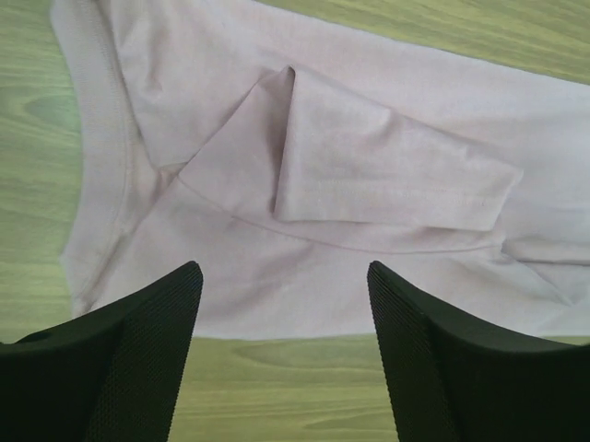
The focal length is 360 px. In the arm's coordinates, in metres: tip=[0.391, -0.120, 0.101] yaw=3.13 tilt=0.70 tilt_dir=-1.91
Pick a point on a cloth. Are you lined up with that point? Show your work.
Cloth: at (273, 146)
Going straight down, the gripper lands at: (251, 219)
Offset right in the image ≈ 0.014 m
Offset up in the image ≈ 0.046 m
Image right, in the arm's axes = (cos(yaw), sin(yaw)) = (cos(3.13), sin(3.13)) = (-1.000, 0.012)
Image up, in the arm's axes = (-sin(yaw), cos(yaw)) = (-0.012, -1.000)
Move = offset right × image right + offset up × image up = 0.014 × (-1.000, 0.012) + 0.046 × (-0.012, -1.000) = (-0.015, -0.046) m
Target = tip + move = (0.391, -0.120) + (-0.015, -0.046) = (0.376, -0.166) m
Distance to move = √((-0.015)² + (-0.046)²) = 0.048 m
Lined up (within 0.02 m)? 0.048 ≥ 0.02, so no
